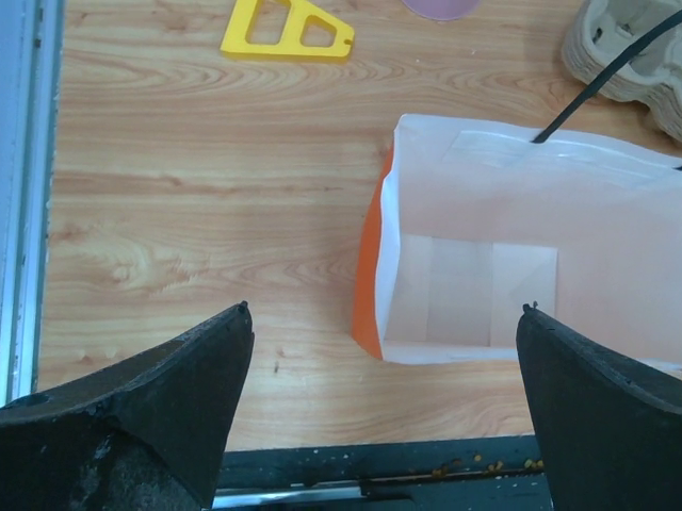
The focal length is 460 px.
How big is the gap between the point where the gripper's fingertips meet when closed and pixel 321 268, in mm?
314

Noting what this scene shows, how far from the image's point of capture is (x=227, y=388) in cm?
12.7

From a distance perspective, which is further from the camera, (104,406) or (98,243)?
(98,243)

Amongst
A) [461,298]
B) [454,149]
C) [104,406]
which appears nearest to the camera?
[104,406]

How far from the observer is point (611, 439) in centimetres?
8.2

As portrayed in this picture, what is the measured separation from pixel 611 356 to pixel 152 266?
0.435 m

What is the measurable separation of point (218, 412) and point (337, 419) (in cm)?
34.1

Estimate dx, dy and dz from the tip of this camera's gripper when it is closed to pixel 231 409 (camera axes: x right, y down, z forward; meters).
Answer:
(-0.045, 0.024, -0.017)

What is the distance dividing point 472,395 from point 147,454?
40.7 cm

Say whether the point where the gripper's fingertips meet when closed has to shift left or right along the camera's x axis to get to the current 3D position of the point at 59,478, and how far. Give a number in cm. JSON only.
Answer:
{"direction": "left", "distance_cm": 5.2}

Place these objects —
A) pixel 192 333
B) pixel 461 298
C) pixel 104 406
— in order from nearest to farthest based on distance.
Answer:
pixel 104 406 → pixel 192 333 → pixel 461 298

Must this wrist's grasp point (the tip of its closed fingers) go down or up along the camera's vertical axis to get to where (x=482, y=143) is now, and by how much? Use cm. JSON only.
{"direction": "up", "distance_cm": 7.5}

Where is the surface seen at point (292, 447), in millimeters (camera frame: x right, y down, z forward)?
(-45, 181, 436)

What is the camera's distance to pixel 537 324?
4.88 inches

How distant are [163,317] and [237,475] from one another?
0.165 m

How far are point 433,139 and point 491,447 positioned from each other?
14.09 inches

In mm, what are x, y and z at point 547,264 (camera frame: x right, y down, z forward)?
(216, 9, 463)

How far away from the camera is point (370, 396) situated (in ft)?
1.454

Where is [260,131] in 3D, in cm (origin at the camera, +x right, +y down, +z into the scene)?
(-8.0, -12.6, 48.0)

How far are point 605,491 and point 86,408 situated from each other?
0.093 metres

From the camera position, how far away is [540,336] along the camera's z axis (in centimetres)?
12.1

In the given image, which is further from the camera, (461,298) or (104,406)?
(461,298)

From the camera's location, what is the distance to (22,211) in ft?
1.681

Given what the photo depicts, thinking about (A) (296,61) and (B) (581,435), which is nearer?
(B) (581,435)

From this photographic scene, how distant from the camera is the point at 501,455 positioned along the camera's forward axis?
1.485ft

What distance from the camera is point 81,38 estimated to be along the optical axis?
1.613ft

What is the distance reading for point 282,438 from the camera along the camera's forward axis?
437mm
